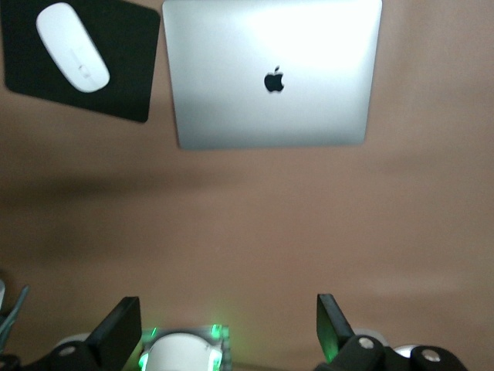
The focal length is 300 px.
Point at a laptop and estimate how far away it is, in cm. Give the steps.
Position in the image: (268, 73)
Endpoints: (170, 74), (372, 74)
Span in pixels = 372 - 170 = 202 px
Physical span ≈ 30.2 cm
Depth = focal length × physical span / span in pixels = 300 × 30.2 / 202 = 44.9 cm
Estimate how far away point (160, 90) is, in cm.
45.1
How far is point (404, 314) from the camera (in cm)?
66.3
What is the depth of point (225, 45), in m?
0.425
